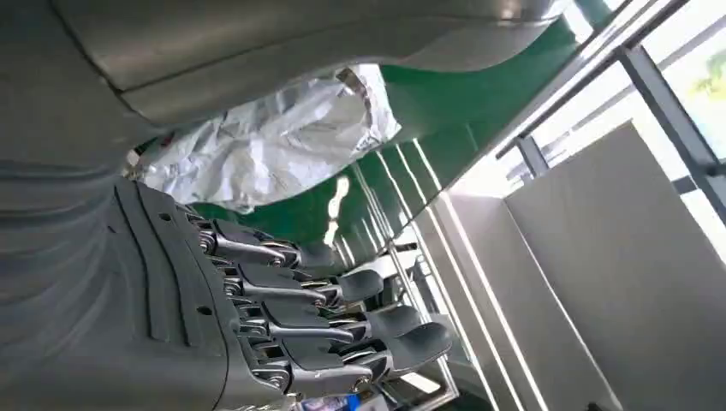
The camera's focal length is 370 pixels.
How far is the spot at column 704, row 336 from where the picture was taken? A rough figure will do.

8 feet

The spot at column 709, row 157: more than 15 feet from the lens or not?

No

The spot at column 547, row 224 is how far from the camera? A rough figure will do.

10 feet

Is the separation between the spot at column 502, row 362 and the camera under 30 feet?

Yes

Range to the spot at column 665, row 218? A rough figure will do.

8 feet

